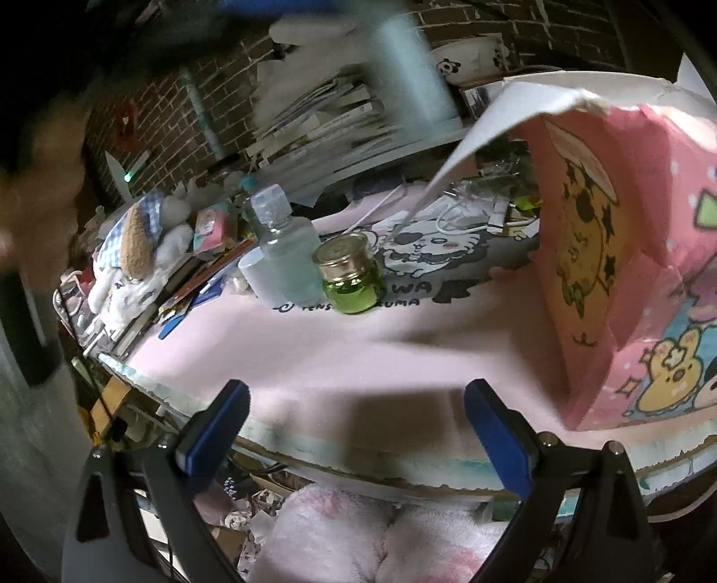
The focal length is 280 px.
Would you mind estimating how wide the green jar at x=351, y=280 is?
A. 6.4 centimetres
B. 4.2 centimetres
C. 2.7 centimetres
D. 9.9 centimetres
B

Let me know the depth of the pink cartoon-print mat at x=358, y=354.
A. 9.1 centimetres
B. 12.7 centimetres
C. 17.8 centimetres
C

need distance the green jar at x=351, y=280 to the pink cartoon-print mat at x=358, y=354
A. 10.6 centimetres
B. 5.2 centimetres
B

